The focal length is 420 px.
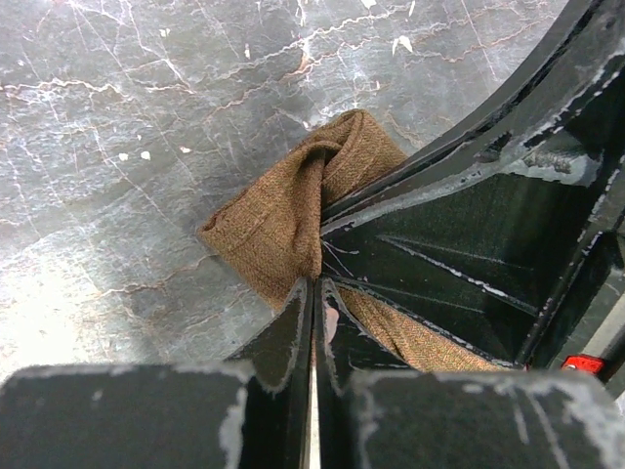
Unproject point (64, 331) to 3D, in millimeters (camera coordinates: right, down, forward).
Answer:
(-80, 31, 137)

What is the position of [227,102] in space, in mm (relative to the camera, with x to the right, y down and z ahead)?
(-32, -50, 159)

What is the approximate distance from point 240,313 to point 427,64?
0.140 meters

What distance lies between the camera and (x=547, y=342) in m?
0.105

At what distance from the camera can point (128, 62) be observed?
0.481ft

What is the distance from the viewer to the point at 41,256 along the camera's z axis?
0.444ft

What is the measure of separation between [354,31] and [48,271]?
0.150m

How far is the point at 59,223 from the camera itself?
0.451ft

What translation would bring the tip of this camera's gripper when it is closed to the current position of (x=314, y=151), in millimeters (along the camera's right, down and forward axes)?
(0, -48, 0)

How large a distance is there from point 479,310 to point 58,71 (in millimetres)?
153

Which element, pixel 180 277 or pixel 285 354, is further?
pixel 180 277

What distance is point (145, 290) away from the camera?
0.147m

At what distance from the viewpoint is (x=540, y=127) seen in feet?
0.271

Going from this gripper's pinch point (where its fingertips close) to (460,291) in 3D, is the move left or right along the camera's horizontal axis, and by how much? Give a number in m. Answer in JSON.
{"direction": "right", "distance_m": 0.042}

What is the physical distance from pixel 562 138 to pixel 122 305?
5.39 inches

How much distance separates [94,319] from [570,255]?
0.141 metres

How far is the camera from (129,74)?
0.147 m

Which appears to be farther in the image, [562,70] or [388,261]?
[388,261]

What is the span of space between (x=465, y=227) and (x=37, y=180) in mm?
132

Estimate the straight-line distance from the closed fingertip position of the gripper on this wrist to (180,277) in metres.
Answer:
0.048

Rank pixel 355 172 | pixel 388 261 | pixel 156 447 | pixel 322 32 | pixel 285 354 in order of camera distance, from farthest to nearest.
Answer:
pixel 322 32 → pixel 355 172 → pixel 388 261 → pixel 285 354 → pixel 156 447

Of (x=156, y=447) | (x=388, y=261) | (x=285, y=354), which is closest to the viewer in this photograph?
(x=156, y=447)

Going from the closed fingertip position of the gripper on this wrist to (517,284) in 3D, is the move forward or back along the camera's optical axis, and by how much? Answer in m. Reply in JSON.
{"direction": "back", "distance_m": 0.037}

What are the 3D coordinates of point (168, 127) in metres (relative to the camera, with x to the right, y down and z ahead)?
(-0.051, -0.038, 0.151)

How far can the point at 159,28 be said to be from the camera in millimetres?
151

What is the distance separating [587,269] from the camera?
0.091 meters

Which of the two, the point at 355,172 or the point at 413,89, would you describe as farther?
the point at 413,89
